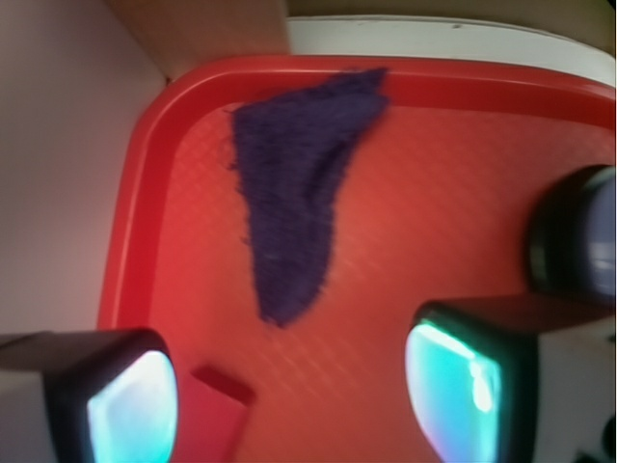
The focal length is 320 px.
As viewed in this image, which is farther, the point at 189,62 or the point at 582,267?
the point at 189,62

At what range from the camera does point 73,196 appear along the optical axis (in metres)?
0.15

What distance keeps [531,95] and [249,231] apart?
0.15 m

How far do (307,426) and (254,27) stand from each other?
189mm

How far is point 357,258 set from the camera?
0.15 meters

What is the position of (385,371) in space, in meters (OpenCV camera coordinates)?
(0.042, 0.063, 0.144)

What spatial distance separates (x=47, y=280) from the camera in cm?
14.0

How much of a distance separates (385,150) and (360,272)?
2.47 inches

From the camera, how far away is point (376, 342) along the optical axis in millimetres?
147

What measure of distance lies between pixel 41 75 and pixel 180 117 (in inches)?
2.58

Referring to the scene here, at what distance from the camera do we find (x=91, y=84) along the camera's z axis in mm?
143

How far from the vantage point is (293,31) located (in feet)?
0.58

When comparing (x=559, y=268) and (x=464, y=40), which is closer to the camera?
(x=559, y=268)

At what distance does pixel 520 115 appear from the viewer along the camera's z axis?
0.15 metres

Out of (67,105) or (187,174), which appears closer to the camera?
(67,105)

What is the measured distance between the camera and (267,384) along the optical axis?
0.492 ft

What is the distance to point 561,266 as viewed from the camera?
0.398 feet

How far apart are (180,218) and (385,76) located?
0.13m

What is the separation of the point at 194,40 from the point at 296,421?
0.19m

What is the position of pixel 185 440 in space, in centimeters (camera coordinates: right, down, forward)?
(-4.9, 9.4, 14.1)

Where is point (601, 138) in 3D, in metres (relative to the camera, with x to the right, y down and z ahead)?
(0.160, -0.051, 0.147)
